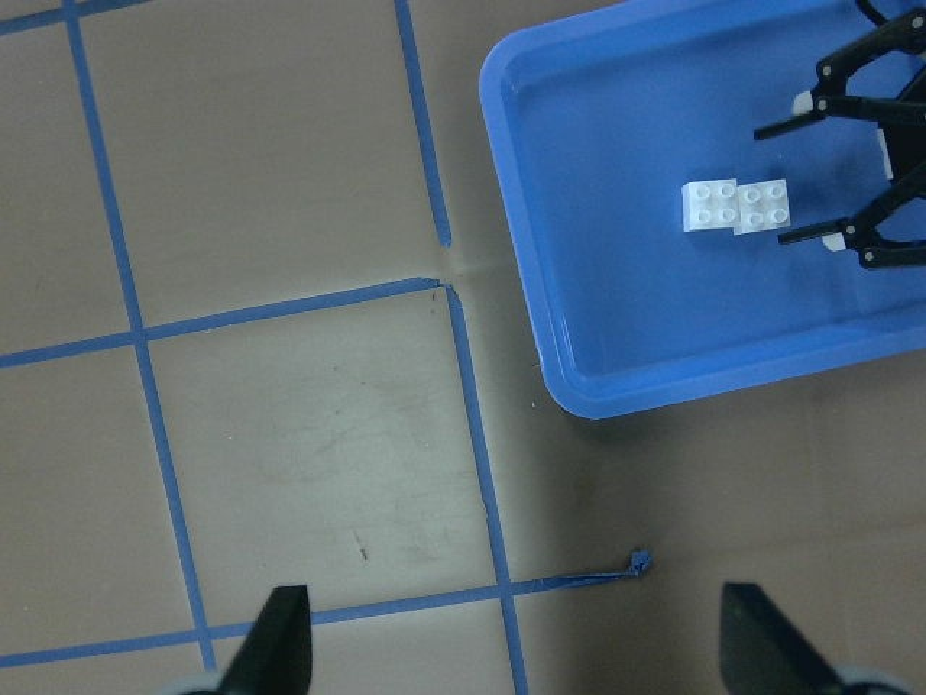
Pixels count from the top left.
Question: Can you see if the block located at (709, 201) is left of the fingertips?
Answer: no

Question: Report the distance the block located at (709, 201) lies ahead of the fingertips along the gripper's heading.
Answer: 12.4 inches

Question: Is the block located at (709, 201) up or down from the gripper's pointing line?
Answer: up

